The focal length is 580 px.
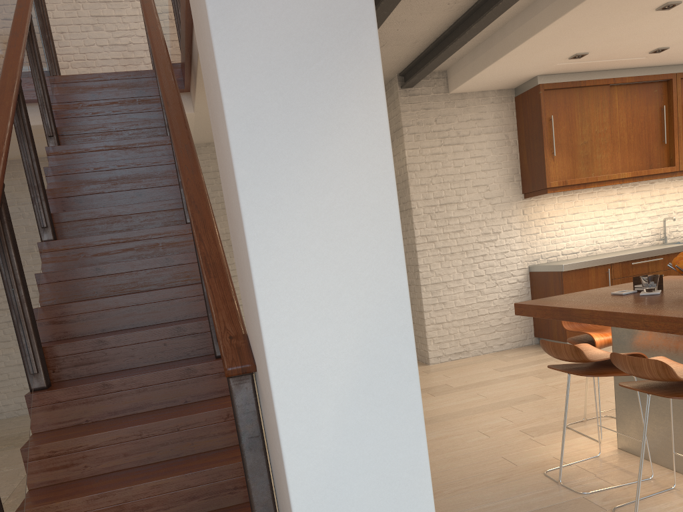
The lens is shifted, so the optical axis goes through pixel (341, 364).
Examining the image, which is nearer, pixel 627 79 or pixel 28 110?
pixel 28 110

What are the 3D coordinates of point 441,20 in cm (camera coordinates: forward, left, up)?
(461, -79, 273)

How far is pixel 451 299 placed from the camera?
6412 mm

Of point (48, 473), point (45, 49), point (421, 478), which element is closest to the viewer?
point (421, 478)

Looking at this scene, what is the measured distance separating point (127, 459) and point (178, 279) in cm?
131

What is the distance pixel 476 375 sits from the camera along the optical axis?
18.8 ft

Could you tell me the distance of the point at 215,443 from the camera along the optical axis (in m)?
2.73

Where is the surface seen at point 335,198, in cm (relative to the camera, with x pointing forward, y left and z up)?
(161, 2, 46)

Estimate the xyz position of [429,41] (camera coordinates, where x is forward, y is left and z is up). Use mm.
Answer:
(5053, -762, 2811)

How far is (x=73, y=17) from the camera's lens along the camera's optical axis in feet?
21.1

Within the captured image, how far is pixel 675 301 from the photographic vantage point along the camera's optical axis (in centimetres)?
274

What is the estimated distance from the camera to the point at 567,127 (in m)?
6.01

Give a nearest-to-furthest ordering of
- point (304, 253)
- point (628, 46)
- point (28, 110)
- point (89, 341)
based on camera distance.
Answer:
point (304, 253)
point (89, 341)
point (28, 110)
point (628, 46)

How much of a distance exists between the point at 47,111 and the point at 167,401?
2.88 m

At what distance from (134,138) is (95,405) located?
283 cm

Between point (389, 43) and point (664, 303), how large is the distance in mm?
3499

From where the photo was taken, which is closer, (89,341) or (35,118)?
(89,341)

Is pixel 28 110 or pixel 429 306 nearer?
pixel 28 110

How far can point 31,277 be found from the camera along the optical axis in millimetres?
3043

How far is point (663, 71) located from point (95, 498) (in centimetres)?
691

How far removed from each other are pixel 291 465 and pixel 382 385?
1.17 feet

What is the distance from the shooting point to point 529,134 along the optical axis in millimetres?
6130

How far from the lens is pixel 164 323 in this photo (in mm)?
3315
